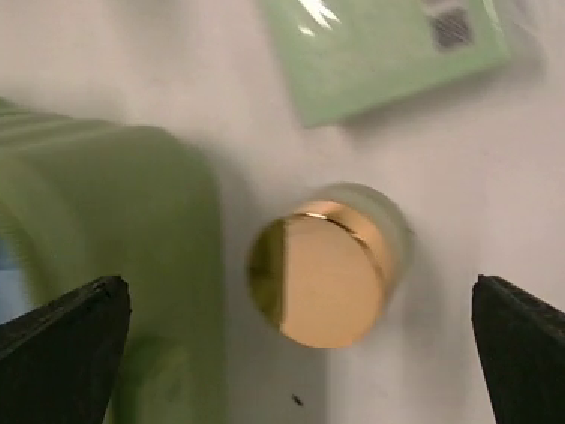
How wide do my fingers need to spread to hold the gold-lidded jar near (x=319, y=276)?
A: 19.9 centimeters
B: 5.3 centimeters
C: 10.3 centimeters
D: 38.6 centimeters
B: 5.3 centimeters
